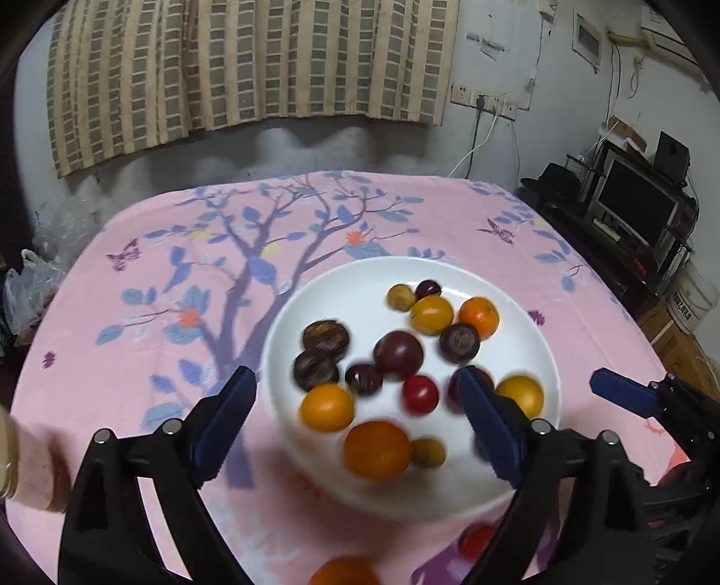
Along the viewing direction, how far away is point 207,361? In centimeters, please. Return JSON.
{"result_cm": 22.1}

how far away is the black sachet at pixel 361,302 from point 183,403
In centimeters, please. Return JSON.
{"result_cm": null}

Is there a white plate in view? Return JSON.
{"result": true}

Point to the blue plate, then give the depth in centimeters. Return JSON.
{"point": null, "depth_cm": null}

